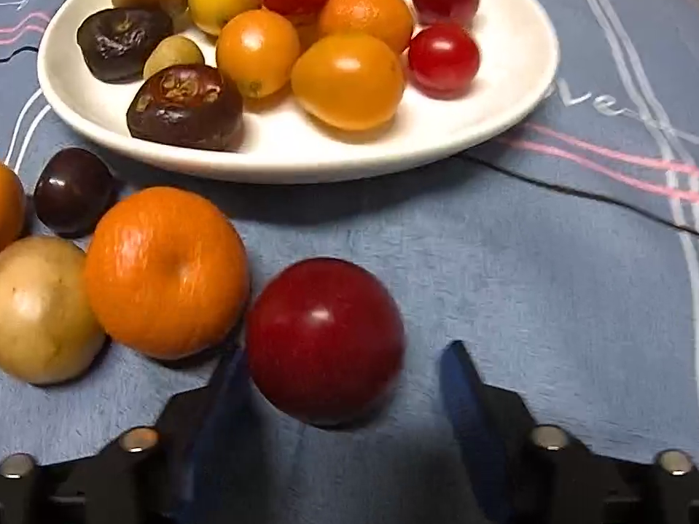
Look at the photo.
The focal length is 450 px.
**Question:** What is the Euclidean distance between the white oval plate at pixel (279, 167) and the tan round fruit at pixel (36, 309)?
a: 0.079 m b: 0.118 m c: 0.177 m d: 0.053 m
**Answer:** a

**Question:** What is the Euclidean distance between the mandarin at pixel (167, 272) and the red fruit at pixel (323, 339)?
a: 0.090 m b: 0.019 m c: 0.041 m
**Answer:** c

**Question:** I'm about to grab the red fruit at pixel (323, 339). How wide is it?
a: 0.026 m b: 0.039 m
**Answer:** b

